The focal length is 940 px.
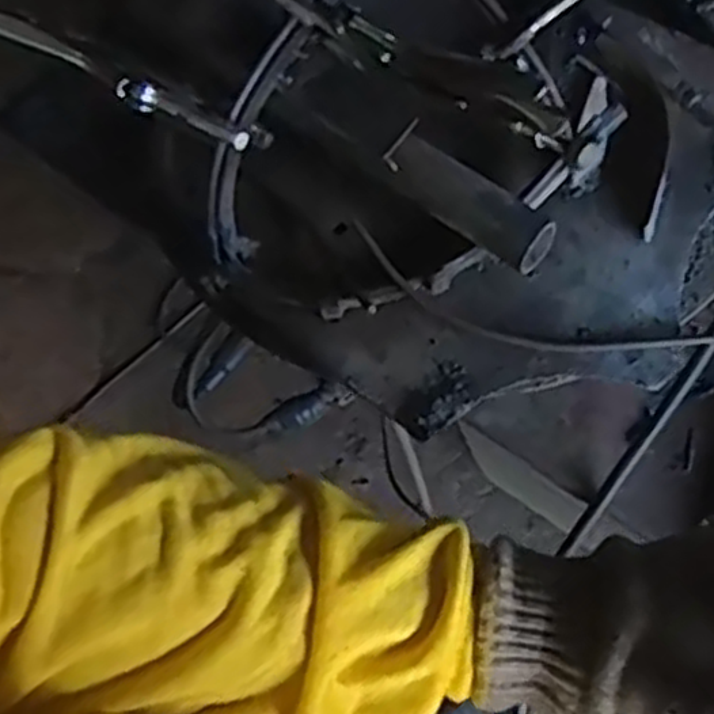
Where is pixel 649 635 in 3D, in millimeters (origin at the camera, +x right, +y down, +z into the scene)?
(99, 94, 313)

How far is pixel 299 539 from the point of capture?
1.084 ft

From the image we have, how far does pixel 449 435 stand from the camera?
38.36 inches

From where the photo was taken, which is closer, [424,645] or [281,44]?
[424,645]

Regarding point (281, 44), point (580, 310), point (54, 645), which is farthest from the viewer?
point (580, 310)

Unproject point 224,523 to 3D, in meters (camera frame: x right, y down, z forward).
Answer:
(-0.044, 0.056, 0.326)

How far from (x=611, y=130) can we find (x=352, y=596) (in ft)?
1.041

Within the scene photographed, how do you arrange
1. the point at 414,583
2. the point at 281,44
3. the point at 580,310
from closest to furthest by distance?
the point at 414,583 → the point at 281,44 → the point at 580,310

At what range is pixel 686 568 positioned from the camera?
0.330 metres

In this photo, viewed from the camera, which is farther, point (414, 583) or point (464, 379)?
point (464, 379)

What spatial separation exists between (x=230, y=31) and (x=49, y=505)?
31.9 centimetres

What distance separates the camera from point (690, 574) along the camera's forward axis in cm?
32.8

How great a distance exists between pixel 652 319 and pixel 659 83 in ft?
0.491

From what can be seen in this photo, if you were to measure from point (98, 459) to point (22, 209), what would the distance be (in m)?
1.378

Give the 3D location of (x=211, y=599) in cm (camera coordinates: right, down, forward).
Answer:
(-4.6, 7.8, 31.5)

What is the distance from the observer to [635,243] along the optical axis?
0.518 m

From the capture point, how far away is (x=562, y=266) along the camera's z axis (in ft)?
1.716

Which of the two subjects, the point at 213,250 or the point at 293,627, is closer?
the point at 293,627

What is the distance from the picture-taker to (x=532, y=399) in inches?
32.05

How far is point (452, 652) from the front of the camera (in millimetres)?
322

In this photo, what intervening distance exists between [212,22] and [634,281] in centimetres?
27.7

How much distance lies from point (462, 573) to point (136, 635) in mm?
109

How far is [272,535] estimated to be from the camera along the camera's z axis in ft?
1.075
